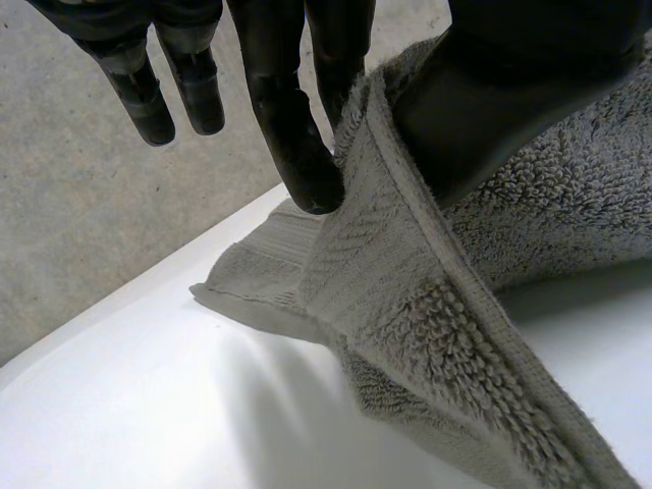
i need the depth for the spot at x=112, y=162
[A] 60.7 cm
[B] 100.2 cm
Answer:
A
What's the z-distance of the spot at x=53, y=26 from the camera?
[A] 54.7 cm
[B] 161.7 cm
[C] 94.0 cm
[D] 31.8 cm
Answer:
A
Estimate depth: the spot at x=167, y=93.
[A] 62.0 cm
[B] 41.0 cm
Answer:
A
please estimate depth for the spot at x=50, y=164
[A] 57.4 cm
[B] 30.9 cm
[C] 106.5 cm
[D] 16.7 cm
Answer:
A
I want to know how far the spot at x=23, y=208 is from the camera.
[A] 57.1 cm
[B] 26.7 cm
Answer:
A
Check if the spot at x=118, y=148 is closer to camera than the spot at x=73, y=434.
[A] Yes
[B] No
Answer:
B
